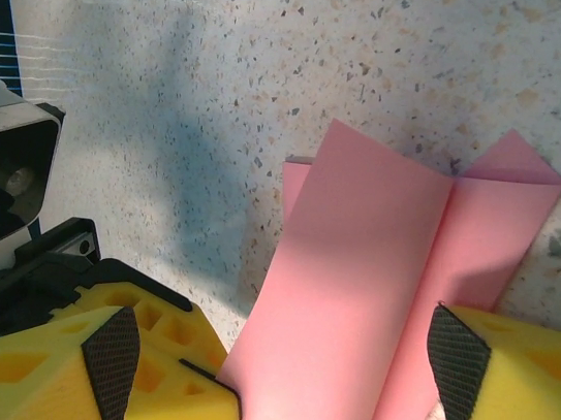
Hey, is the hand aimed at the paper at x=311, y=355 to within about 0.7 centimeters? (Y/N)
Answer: N.
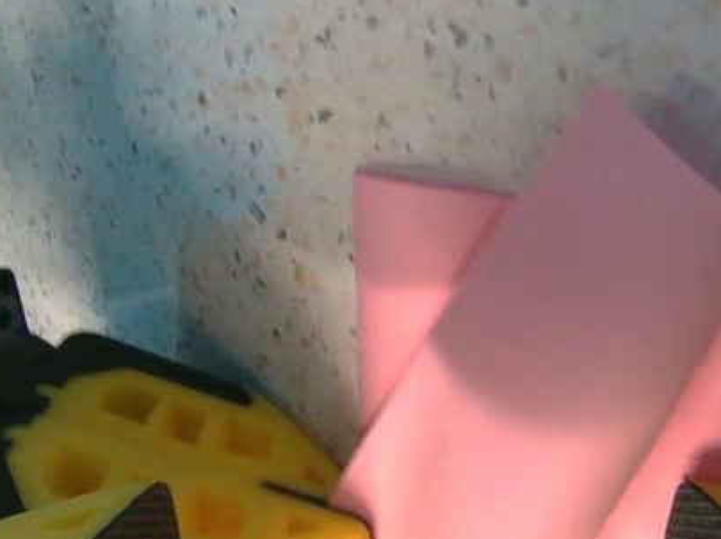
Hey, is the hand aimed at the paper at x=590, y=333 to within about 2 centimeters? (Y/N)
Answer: N.
